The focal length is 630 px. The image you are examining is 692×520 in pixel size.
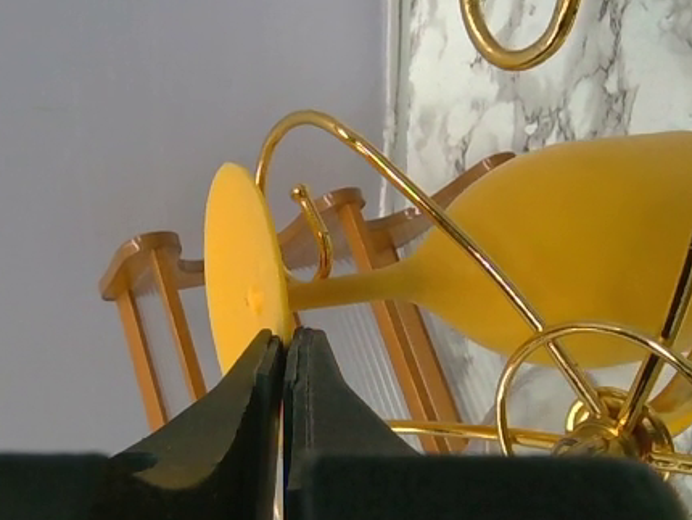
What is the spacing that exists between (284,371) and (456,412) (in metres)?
0.515

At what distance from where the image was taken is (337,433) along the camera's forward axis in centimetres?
8.4

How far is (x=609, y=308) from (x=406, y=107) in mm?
478

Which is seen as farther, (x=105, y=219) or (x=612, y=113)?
(x=105, y=219)

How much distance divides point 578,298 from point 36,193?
0.424 m

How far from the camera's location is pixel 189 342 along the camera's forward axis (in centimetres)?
40.0

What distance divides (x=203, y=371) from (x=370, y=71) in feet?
1.115

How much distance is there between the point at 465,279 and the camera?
182 millimetres

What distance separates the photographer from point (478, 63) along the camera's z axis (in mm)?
548

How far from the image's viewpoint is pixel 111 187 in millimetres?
504

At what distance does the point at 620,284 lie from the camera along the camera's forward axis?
0.173 meters

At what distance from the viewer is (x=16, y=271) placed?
469 millimetres

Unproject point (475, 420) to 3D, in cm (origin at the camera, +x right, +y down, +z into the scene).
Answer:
(12.3, 15.4, 60.7)

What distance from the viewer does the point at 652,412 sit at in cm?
13.6

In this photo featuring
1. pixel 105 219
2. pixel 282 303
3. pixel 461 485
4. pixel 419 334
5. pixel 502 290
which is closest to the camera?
pixel 461 485

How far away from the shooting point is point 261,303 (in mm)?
158

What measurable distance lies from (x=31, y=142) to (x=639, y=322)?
0.438 m

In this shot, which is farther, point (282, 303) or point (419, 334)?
point (419, 334)

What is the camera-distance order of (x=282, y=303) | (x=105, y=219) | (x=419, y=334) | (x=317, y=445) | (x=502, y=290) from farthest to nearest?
(x=419, y=334), (x=105, y=219), (x=502, y=290), (x=282, y=303), (x=317, y=445)

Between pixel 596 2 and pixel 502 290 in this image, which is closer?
pixel 502 290

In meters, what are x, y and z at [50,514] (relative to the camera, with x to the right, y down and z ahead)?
(-0.015, 0.013, 0.031)

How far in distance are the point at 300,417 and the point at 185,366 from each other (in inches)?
12.75

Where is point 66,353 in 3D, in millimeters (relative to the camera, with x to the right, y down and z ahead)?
(-228, 76, 503)
